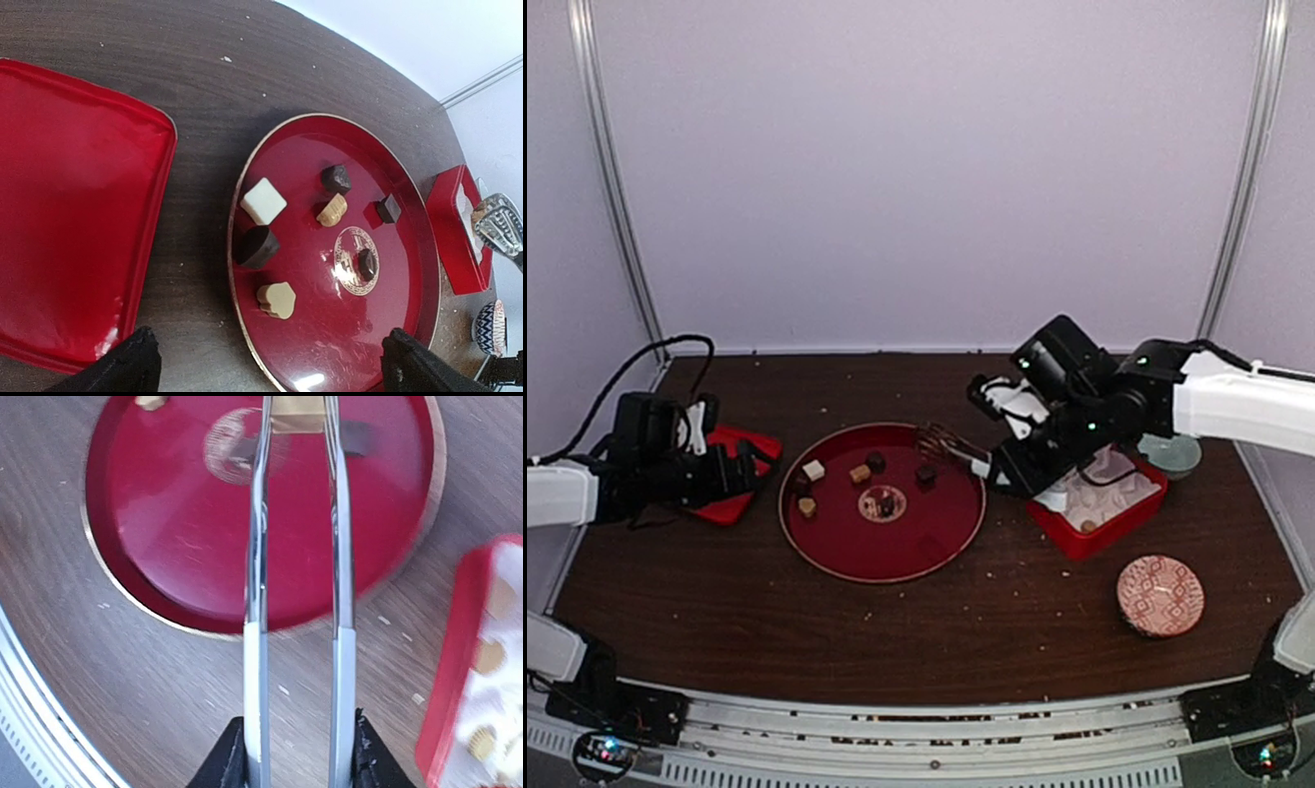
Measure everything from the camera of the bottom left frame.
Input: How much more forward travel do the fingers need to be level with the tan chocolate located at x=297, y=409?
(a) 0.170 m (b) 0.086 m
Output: b
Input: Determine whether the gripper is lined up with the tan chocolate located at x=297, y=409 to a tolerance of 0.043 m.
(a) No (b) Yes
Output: a
